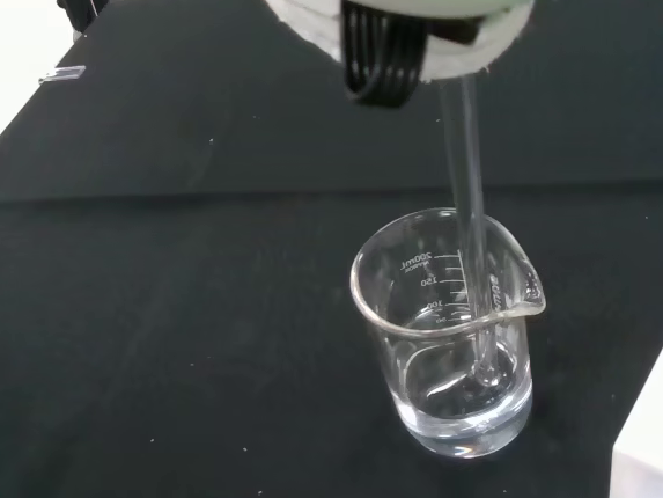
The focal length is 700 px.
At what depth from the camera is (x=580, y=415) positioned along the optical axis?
327 millimetres

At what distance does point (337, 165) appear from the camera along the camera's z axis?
0.498 m

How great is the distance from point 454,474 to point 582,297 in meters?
0.119

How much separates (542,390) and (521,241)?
100 mm

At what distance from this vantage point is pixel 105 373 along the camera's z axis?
0.414 m

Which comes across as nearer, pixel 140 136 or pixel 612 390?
pixel 612 390

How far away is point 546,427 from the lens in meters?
0.327

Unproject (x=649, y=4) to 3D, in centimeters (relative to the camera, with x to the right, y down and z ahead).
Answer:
(24.1, -18.6, 54.2)

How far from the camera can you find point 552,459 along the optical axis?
316mm

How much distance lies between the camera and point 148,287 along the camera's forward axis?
45.7 cm

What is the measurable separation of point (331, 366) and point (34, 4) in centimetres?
289.5

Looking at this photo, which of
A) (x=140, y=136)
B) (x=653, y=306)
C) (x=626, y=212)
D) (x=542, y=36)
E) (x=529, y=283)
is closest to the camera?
(x=529, y=283)

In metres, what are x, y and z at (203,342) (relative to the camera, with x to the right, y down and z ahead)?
(-0.075, 0.055, 0.414)

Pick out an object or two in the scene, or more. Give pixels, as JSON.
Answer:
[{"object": "glass rod", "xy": [470, 262]}, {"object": "beaker", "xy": [449, 332]}]

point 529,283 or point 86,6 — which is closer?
point 529,283

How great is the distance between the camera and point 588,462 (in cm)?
31.2

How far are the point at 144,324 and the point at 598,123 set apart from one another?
31.7 centimetres

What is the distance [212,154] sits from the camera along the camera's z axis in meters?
0.545
